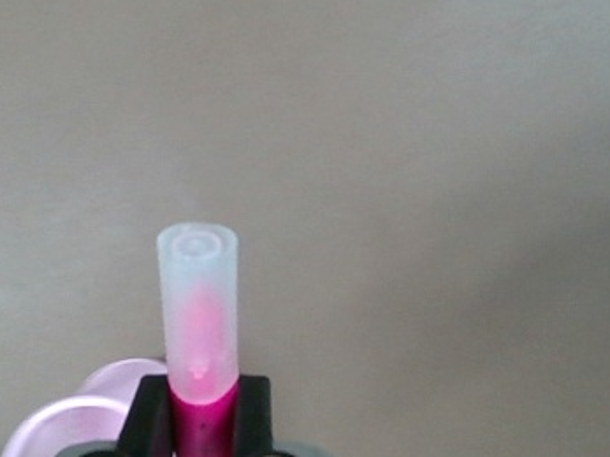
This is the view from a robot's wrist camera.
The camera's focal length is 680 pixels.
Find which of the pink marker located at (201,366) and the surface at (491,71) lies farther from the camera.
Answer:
the surface at (491,71)
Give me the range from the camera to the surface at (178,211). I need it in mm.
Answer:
418 mm
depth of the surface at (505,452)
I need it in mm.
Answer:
423 mm
